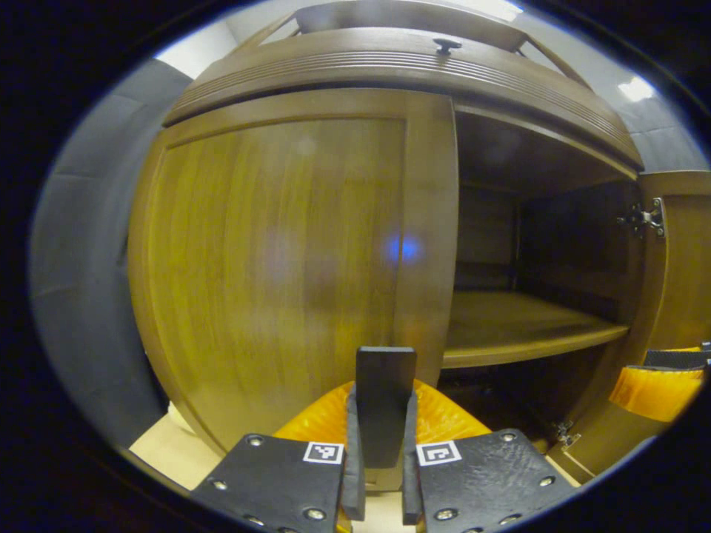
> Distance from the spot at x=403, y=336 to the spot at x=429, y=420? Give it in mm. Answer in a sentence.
Between the spot at x=429, y=420 and the spot at x=403, y=336, the distance is 56 mm.
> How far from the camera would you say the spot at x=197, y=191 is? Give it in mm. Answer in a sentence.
Seen from the camera, the spot at x=197, y=191 lies at a depth of 134 mm.
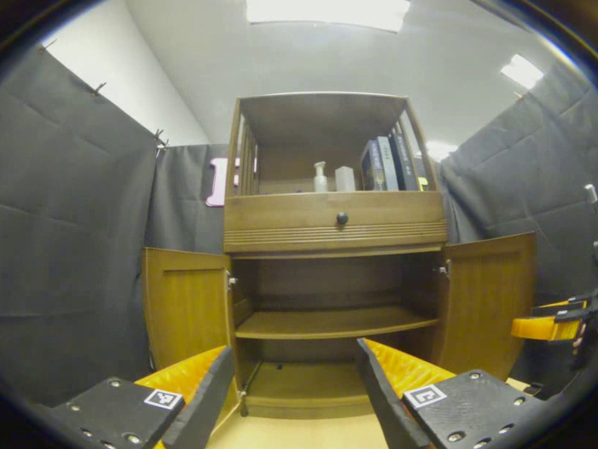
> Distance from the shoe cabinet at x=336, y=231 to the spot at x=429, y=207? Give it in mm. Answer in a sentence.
Between the spot at x=429, y=207 and the shoe cabinet at x=336, y=231, the distance is 123 mm.
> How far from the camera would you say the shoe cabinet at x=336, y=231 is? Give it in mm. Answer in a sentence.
Seen from the camera, the shoe cabinet at x=336, y=231 lies at a depth of 254 mm.
